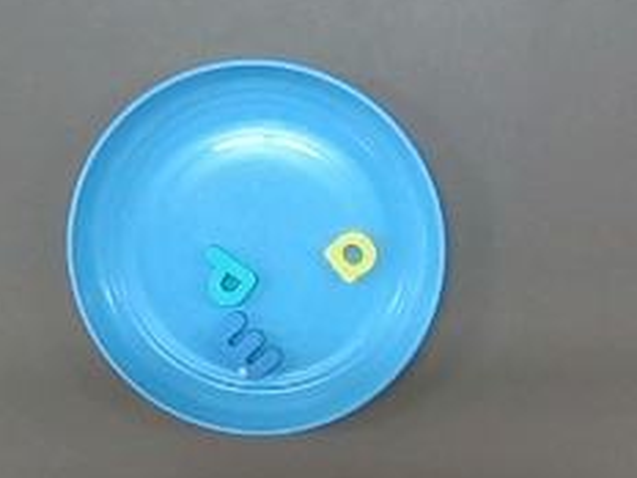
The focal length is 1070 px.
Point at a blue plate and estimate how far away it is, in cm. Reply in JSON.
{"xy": [253, 221], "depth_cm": 57.1}
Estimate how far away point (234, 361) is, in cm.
58.1
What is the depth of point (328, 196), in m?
0.569
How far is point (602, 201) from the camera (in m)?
0.580
